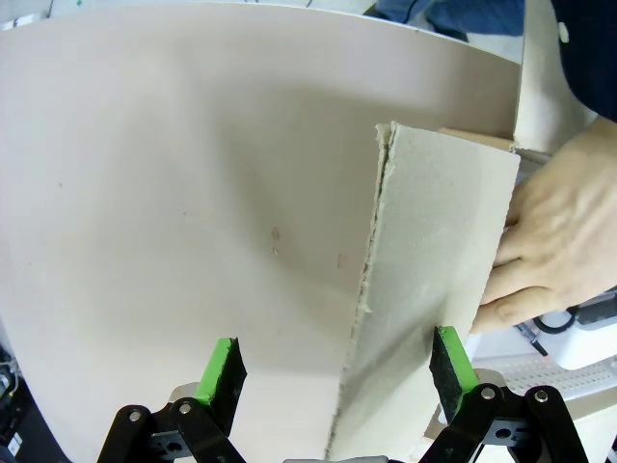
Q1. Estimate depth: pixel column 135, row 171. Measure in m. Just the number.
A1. 0.246

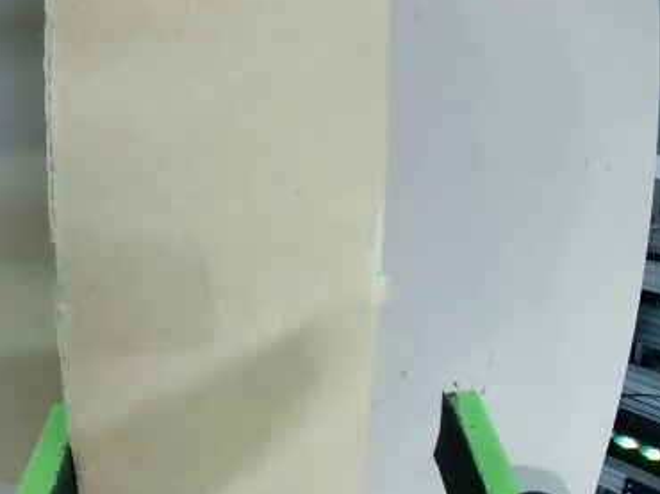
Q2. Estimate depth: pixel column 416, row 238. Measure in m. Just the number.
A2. 0.365

